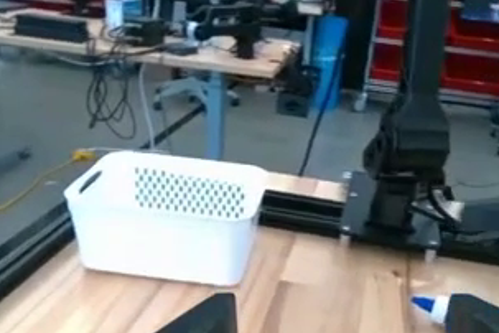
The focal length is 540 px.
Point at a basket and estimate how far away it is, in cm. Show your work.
Pixel: (167, 223)
Opposite edges: (68, 204), (256, 228)
Apparent size = √((256 - 68)² + (228 - 204)²) = 190 px
Real size ≈ 18.7 cm
Distance = focal length · real size / apparent size = 540 · 18.7 / 190 = 53.1 cm
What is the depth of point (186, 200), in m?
0.668
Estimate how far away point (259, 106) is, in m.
4.099
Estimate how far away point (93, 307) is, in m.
0.512
